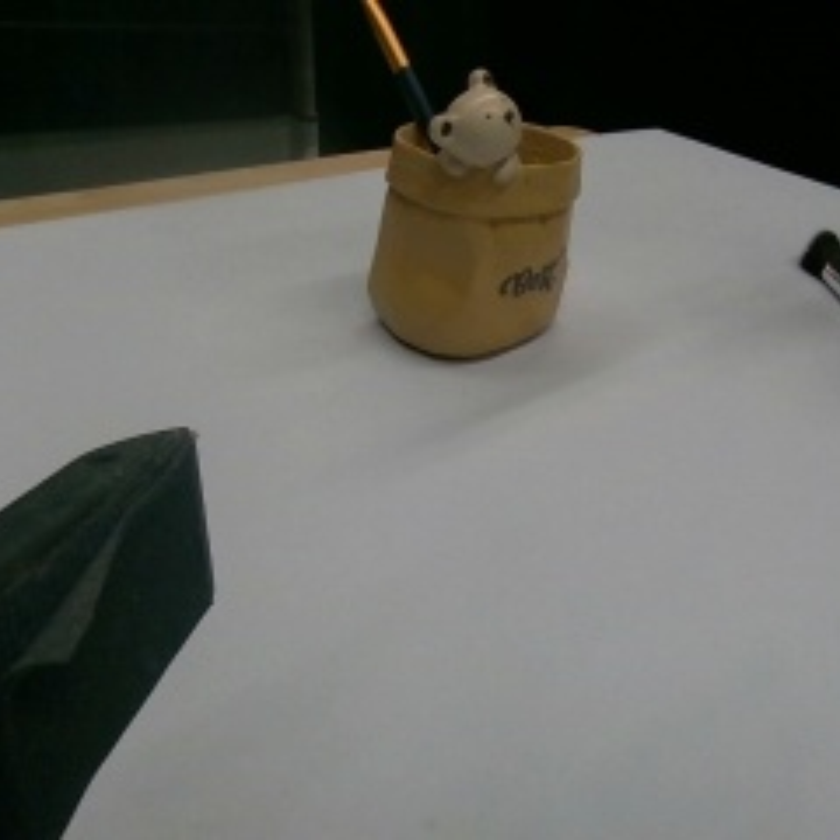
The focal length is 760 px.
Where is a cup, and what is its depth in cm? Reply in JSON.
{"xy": [470, 260], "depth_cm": 28.4}
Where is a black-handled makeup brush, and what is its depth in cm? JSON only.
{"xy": [827, 260], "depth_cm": 41.4}
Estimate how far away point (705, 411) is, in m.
0.298
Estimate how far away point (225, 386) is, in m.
0.278
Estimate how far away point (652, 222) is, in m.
0.475
